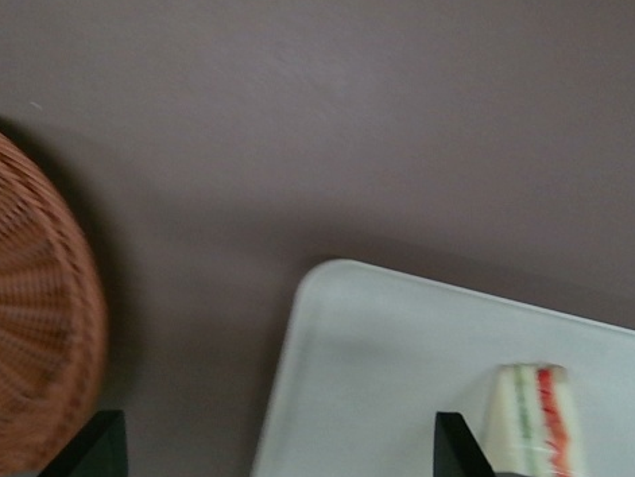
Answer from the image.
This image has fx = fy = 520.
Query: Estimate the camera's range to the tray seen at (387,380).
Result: About 39 centimeters from the camera.
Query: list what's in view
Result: There's a woven basket, a white tray, a sandwich-like item with red and green stripes, and dark gripper fingers, all over a grey-brown surface.
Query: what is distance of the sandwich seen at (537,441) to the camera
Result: 34 centimeters or so.
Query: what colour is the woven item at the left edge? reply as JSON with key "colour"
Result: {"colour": "orange-brown"}
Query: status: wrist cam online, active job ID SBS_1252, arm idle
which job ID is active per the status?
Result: The active job ID is SBS_1252.
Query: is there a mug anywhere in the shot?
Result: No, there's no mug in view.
